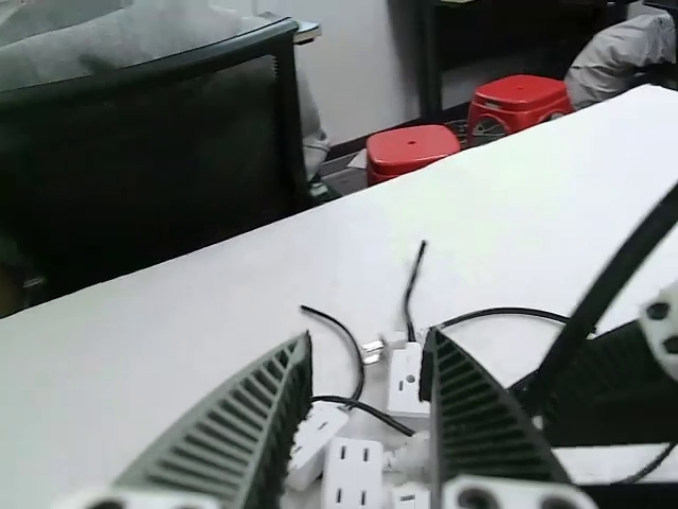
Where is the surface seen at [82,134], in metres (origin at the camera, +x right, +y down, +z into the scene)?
(-0.259, -0.121, 0.510)

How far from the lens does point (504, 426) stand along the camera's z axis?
8.9cm

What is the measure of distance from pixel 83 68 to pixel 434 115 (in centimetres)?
146.2

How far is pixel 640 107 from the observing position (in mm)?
553

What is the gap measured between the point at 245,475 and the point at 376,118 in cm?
178.1

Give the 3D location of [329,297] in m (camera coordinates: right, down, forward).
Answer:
(0.002, 0.038, 0.377)

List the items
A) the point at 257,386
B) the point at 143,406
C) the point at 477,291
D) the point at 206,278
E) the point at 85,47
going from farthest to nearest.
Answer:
the point at 85,47
the point at 206,278
the point at 477,291
the point at 143,406
the point at 257,386

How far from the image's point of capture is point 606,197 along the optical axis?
0.431m

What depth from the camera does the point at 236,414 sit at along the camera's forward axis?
0.097 m

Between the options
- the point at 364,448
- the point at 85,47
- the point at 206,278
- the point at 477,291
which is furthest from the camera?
the point at 85,47

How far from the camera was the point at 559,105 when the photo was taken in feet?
4.989

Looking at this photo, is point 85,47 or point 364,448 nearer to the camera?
point 364,448

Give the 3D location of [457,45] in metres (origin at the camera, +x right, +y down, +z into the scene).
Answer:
(0.444, -0.699, 1.663)

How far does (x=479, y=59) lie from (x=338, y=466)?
1747 millimetres

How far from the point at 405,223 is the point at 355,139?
140.0 centimetres

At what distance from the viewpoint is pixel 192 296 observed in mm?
399

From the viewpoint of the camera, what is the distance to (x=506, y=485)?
7.6 cm

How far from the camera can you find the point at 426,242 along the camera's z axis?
0.415 meters

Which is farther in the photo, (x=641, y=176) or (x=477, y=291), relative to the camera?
(x=641, y=176)

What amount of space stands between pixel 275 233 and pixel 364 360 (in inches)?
6.78

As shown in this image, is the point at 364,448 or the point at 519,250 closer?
the point at 364,448

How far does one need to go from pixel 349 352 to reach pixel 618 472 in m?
0.165

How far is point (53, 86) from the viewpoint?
19.02 inches
